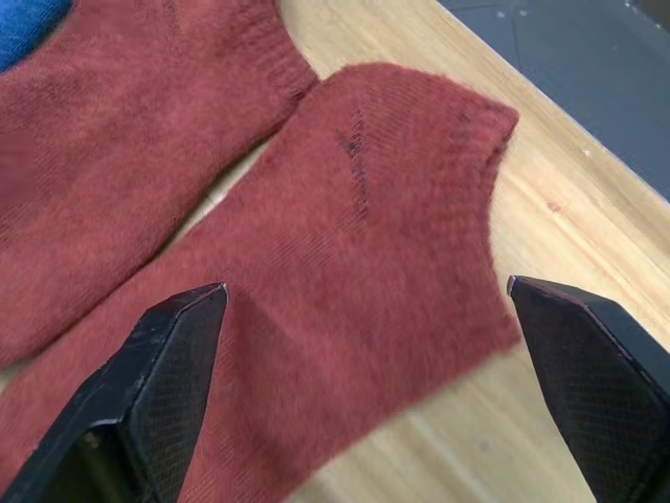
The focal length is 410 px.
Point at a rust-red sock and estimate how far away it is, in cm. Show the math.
Pixel: (348, 245)
Edges: (191, 232), (377, 425)
Size in the image = √((377 − 191)² + (425 − 232)²) = 268 px
Physical size ≈ 7.9 cm
Distance from the camera = focal length × physical size / size in the image = 410 × 7.9 / 268 = 12.1 cm
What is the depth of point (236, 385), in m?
0.117
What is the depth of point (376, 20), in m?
0.141
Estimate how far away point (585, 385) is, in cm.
7.2
